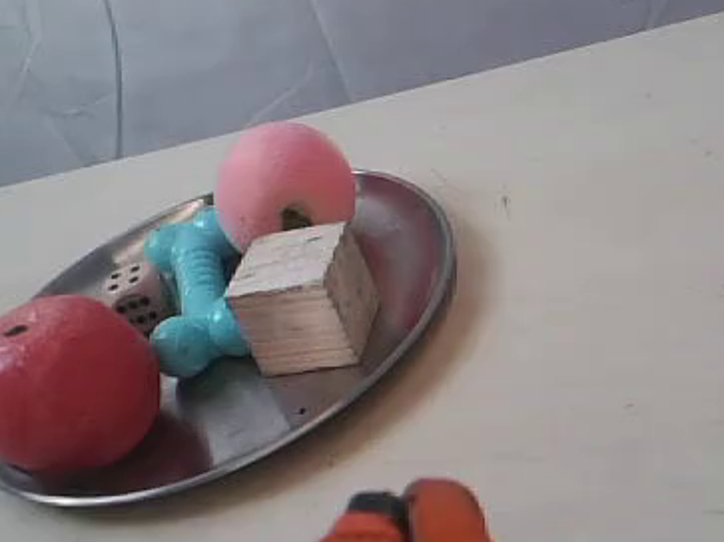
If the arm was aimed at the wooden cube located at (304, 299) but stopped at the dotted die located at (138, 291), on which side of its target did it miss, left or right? left
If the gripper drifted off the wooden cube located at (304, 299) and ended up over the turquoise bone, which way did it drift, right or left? left
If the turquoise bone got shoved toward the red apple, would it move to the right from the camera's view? no
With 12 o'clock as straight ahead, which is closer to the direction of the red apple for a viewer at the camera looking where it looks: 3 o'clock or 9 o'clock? 9 o'clock
